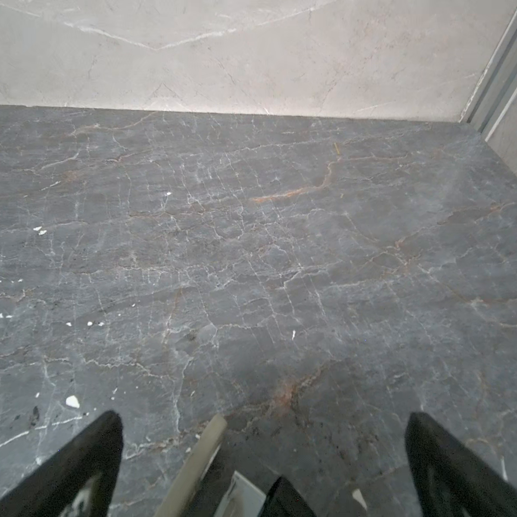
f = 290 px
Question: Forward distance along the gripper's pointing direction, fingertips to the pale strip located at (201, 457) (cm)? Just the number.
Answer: 1.2

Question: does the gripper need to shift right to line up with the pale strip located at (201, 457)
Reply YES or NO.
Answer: NO

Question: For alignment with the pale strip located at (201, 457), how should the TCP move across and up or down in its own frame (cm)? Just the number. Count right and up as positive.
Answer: [-2.6, -3.6]

